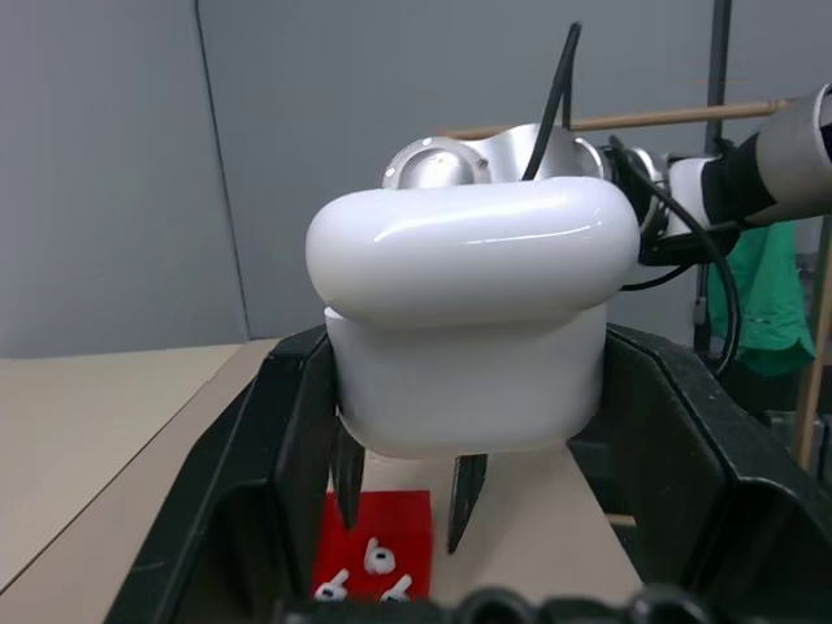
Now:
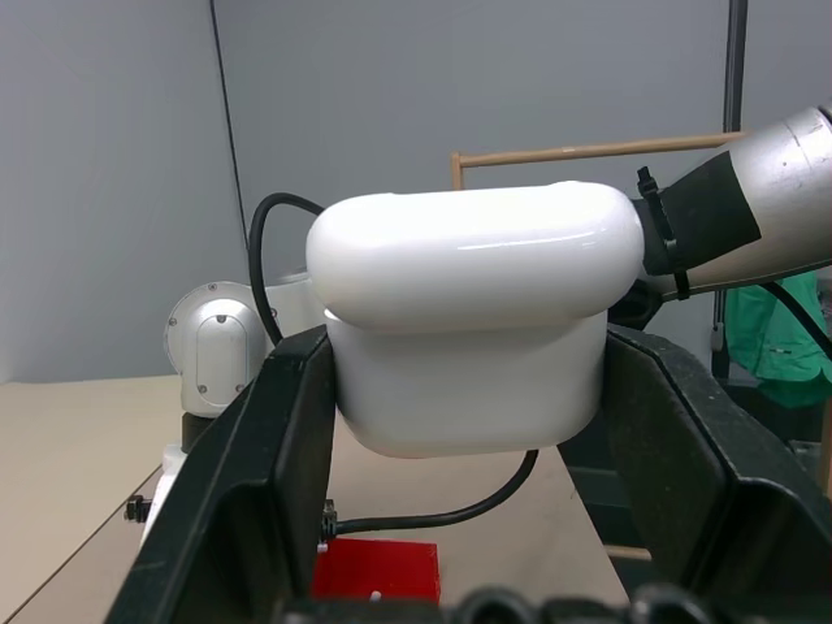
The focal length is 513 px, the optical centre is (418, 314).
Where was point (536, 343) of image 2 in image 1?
moved
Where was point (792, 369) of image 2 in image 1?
[771, 338]
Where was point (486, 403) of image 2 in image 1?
moved
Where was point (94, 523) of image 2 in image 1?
[90, 485]
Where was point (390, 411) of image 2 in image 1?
moved
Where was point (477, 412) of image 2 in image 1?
moved
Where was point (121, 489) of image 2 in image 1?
[116, 454]
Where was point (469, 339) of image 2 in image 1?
moved
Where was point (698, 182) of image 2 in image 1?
moved
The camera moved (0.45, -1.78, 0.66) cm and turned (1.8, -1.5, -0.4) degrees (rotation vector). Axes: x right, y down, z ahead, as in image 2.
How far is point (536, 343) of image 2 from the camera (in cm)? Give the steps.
Same point in image 1: it moved, so can't triangulate
Depth by eye ≈ 8.5 cm
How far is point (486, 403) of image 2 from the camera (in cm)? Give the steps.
Same point in image 1: it moved, so can't triangulate
Depth by eye ≈ 9.0 cm
